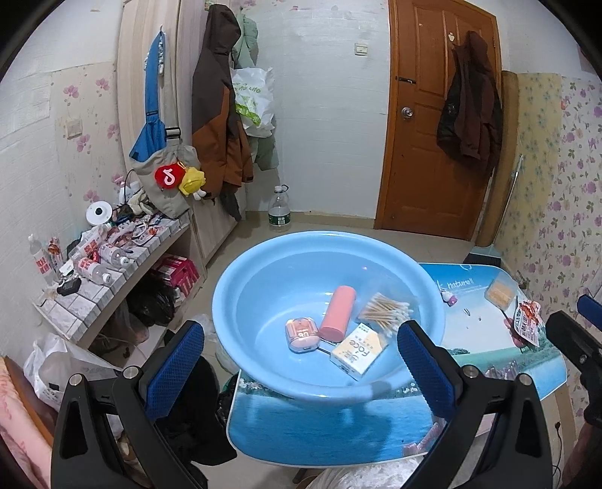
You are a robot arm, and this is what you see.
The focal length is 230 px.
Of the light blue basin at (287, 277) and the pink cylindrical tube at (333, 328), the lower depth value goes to the pink cylindrical tube.
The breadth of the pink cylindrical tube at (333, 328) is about 0.034m.
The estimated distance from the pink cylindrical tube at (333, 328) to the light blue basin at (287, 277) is 0.108m.
